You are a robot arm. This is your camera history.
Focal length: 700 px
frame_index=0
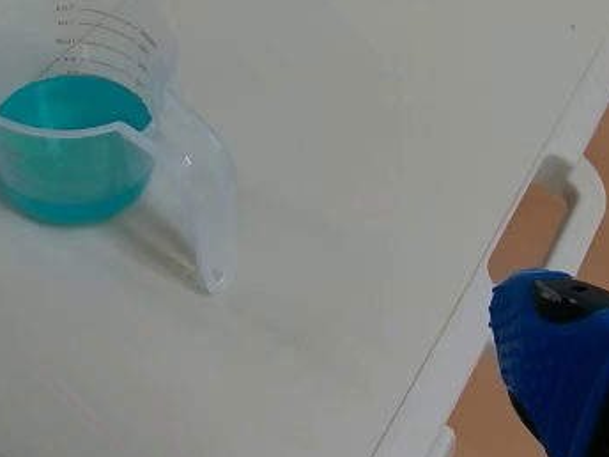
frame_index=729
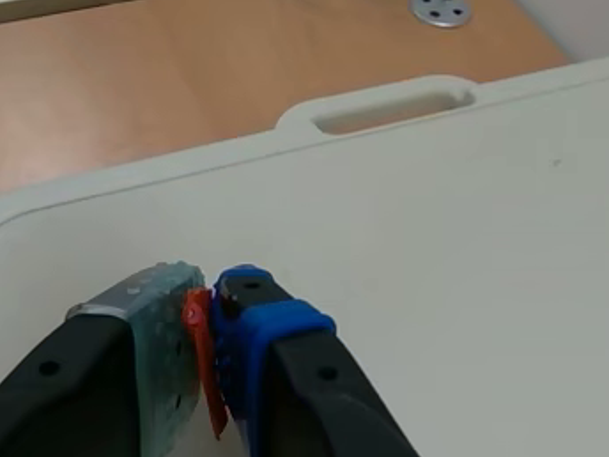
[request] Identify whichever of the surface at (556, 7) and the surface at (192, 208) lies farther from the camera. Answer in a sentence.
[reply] That's the surface at (556, 7).
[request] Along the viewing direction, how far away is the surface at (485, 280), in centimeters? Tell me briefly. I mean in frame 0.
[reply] Looks like 36.0 cm.
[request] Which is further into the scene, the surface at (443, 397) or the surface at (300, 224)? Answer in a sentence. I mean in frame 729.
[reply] The surface at (300, 224) is further away.
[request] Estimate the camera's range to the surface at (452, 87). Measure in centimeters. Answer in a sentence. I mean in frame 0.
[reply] The depth is 42.8 cm.
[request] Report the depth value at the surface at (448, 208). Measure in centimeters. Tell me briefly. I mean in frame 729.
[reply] Approximately 37.0 cm.
